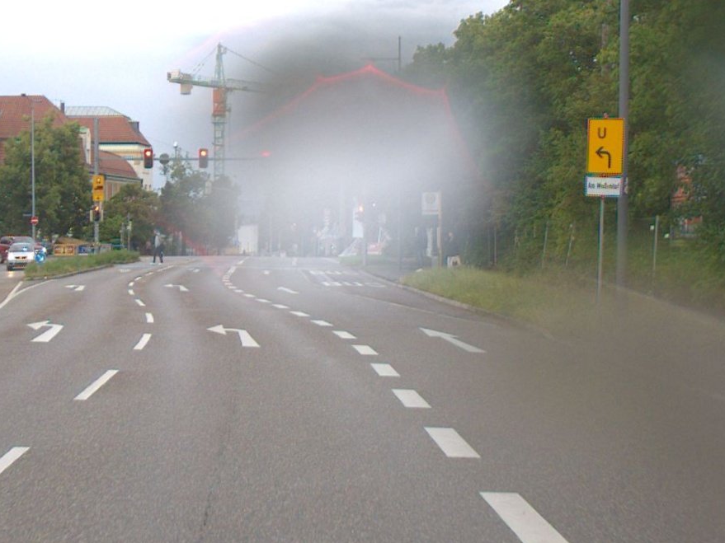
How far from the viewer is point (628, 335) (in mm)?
21949

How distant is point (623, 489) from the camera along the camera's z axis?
29.8 feet

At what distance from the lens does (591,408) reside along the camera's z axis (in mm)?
13643

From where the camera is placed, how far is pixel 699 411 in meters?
13.7

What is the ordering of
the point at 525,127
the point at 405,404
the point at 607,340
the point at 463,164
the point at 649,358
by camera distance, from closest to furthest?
the point at 405,404 → the point at 649,358 → the point at 607,340 → the point at 525,127 → the point at 463,164

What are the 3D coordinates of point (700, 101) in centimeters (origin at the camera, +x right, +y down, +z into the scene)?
(674, -326, 2764)

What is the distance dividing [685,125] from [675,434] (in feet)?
73.5

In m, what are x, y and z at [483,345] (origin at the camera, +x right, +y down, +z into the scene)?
(1.84, 1.09, 20.91)

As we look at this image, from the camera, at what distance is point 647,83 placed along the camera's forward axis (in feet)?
121

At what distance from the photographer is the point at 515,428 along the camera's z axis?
11809mm

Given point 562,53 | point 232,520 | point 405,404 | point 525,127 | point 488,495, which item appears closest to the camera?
point 232,520

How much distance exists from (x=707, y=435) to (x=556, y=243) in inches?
1445

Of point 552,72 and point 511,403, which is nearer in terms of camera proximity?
point 511,403

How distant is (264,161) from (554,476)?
6548cm

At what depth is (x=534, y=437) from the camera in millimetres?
11424

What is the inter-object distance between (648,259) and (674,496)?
27757mm

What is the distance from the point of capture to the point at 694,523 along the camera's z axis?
7.95 metres

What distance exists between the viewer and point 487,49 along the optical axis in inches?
2476

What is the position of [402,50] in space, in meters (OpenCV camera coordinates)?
(1.79, -9.69, 61.55)

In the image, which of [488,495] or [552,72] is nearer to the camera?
[488,495]

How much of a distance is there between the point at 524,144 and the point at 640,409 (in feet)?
129

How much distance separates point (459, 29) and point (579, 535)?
70.3 metres

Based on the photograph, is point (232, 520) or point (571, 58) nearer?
point (232, 520)
